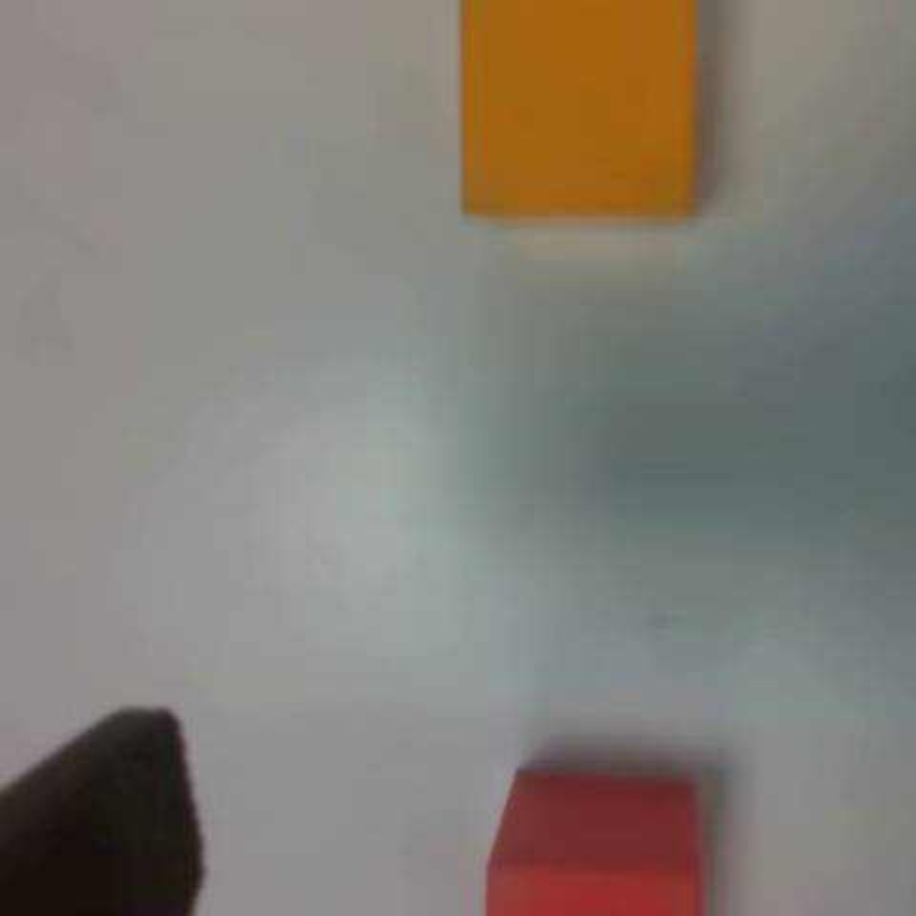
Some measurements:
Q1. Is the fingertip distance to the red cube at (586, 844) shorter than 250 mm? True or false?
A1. True

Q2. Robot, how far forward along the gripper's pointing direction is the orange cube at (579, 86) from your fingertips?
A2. 9.9 cm

